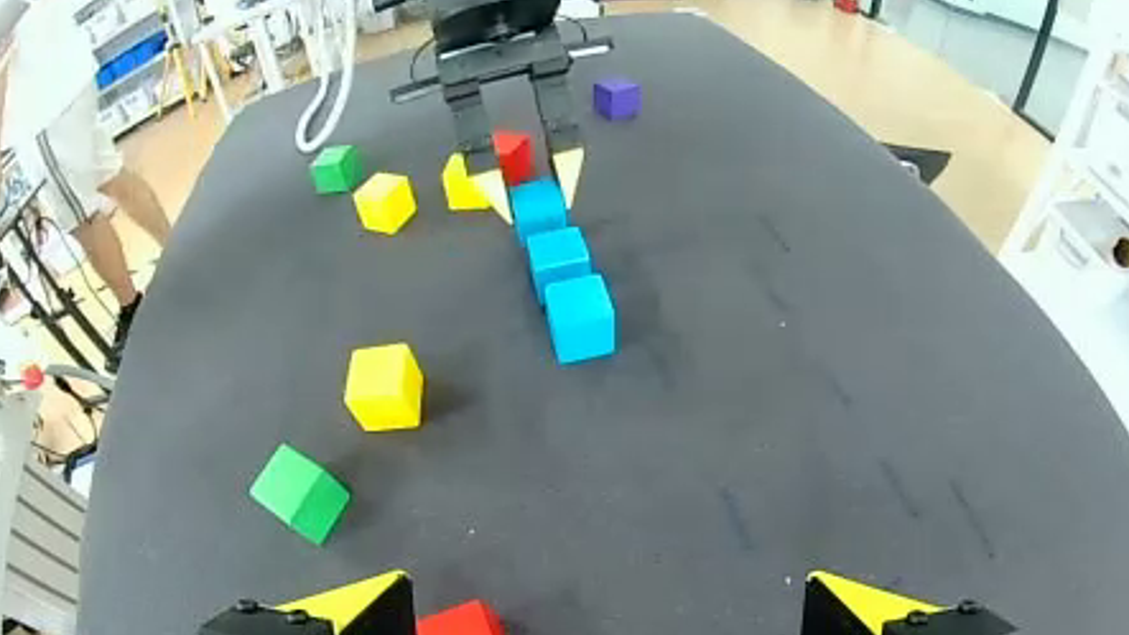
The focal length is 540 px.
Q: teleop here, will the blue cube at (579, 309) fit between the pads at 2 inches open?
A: yes
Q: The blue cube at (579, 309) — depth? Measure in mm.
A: Roughly 258 millimeters from the viewpoint.
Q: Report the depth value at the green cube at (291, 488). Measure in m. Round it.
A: The green cube at (291, 488) sits about 0.20 meters away.
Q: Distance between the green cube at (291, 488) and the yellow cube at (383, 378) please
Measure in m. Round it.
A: Close to 0.07 meters.
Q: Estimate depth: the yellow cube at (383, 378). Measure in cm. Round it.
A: Roughly 23 centimeters from the viewpoint.
